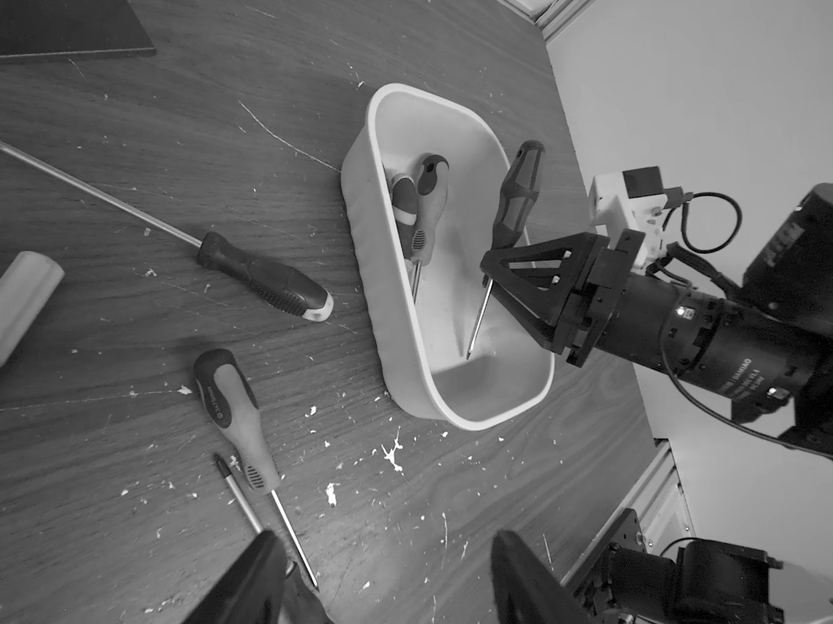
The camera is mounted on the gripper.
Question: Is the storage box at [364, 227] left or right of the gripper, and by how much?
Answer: Left by 1.5cm

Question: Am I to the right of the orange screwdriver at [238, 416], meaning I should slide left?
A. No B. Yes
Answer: B

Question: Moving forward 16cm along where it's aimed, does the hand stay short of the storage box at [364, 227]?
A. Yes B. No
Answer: A

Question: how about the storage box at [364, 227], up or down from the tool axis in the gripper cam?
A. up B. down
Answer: A

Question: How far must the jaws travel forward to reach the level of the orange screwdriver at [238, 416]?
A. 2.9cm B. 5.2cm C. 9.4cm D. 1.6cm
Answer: C

